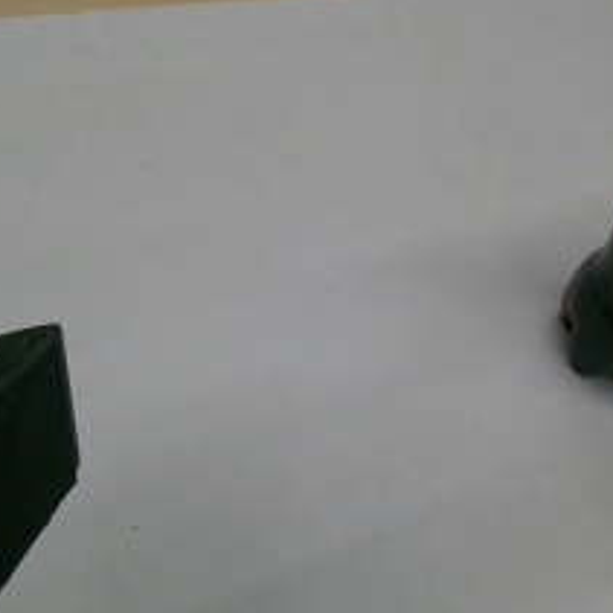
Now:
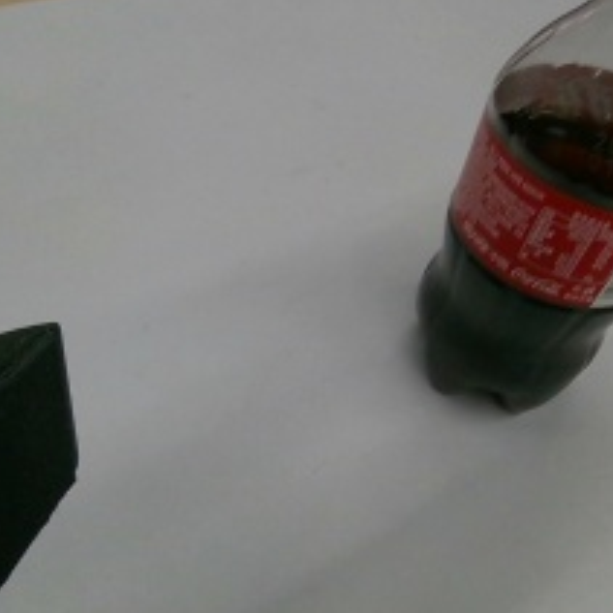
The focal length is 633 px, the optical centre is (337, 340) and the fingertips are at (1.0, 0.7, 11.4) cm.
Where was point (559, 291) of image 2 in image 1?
out of view
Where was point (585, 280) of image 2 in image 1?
out of view
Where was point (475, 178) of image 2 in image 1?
out of view
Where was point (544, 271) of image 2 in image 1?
out of view
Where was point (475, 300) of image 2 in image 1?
out of view
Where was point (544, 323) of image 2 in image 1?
out of view
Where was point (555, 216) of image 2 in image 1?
out of view
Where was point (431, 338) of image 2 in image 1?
[582, 325]
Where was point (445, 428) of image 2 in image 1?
[575, 409]
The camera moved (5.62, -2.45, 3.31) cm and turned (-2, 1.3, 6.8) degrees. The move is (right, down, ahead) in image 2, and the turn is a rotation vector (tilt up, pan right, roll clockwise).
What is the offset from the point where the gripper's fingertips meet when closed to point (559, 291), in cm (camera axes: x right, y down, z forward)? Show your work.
In image 1: out of view, so can't triangulate
Depth by eye ~ 16.5 cm
Right of the camera = (x - centre x) * depth / focal length = (559 - 337) * 16.5 / 633 = 5.8 cm
Down from the camera = (y - centre y) * depth / focal length = (291 - 340) * 16.5 / 633 = -1.3 cm
From the fingertips = (right, down, depth) - fingertips = (5.8, -1.3, 16.5) - (1.0, 0.7, 11.4) = (4.8, -2.0, 5.1) cm
Between the fingers? no
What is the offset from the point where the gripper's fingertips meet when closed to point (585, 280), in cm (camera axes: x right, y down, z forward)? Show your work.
In image 1: out of view, so can't triangulate
Depth by eye ~ 16.0 cm
Right of the camera = (x - centre x) * depth / focal length = (585 - 337) * 16.0 / 633 = 6.3 cm
Down from the camera = (y - centre y) * depth / focal length = (280 - 340) * 16.0 / 633 = -1.5 cm
From the fingertips = (right, down, depth) - fingertips = (6.3, -1.5, 16.0) - (1.0, 0.7, 11.4) = (5.3, -2.2, 4.6) cm
Between the fingers? no
